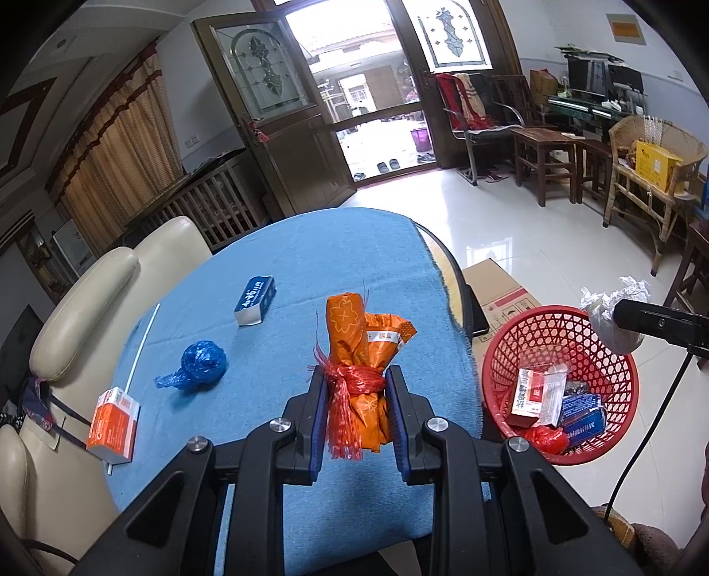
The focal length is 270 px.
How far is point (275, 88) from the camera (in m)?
1.548
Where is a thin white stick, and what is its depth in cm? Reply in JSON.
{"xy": [139, 352], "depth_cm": 54.0}
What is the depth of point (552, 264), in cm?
109.1
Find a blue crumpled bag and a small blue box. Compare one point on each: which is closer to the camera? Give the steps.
Blue crumpled bag: pixel (202, 363), depth ≈ 34.6 cm
Small blue box: pixel (255, 299), depth ≈ 44.1 cm
Depths: 34.6 < 44.1
Closer to the camera: blue crumpled bag
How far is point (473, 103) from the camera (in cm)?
172.7
